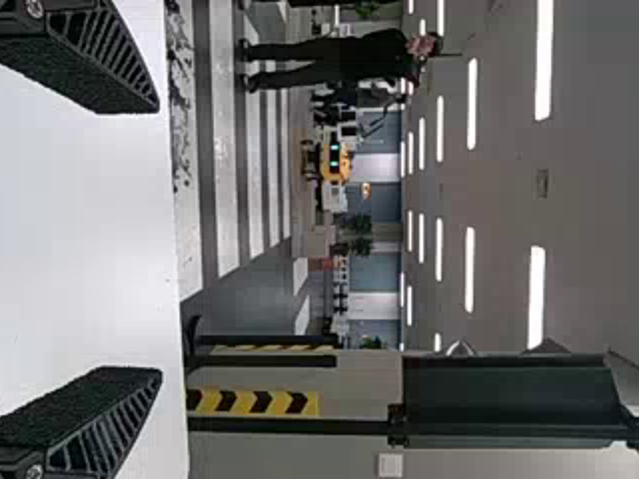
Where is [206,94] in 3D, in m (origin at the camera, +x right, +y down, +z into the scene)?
(-0.752, -0.965, 2.883)

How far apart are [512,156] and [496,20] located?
1817 mm

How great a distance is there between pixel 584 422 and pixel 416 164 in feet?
24.551

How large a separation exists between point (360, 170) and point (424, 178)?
1.832 meters

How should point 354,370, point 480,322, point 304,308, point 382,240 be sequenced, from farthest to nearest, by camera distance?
point 382,240 > point 304,308 > point 480,322 > point 354,370

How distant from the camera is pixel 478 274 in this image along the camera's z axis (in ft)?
19.485

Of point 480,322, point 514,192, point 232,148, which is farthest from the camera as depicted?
point 480,322

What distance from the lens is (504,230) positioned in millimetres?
4892

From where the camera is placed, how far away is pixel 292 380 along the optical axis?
246.9 centimetres

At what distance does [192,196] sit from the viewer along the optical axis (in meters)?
2.640

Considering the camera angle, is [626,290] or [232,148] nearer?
[626,290]

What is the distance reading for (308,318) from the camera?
851.1cm

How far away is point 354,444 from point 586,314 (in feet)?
6.744

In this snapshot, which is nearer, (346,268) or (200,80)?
(200,80)

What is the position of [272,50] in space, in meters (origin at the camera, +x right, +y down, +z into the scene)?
(-0.420, -1.688, 3.860)

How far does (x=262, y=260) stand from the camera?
456.1cm

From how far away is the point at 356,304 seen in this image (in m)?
9.439

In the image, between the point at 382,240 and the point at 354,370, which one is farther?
the point at 382,240

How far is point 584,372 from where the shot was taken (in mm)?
1484

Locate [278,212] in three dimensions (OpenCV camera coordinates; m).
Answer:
(-0.506, -0.333, 5.372)

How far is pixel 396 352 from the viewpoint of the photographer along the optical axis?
294.8 cm

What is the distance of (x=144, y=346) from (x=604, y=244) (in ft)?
10.580

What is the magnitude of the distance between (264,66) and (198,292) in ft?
9.617
